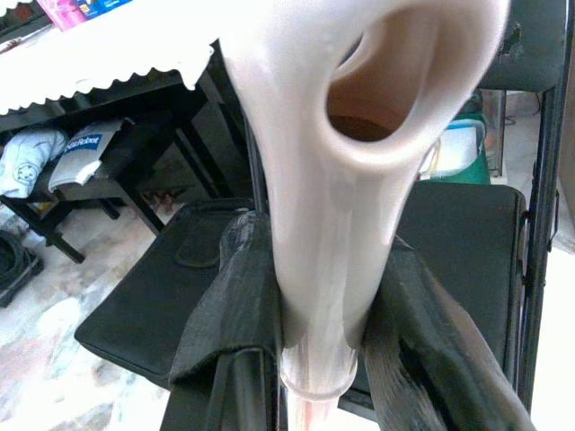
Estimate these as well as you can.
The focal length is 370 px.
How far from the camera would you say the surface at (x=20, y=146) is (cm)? Close to 108.0 cm.
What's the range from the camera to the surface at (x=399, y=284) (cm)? Roughly 6.6 cm.
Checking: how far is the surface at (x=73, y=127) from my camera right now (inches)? The surface at (x=73, y=127) sits about 43.9 in away.
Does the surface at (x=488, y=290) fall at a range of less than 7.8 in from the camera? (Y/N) N
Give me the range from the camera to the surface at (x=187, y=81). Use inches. 27.1 in from the camera.
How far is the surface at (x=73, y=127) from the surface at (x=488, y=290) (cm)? Roughly 118.4 cm.
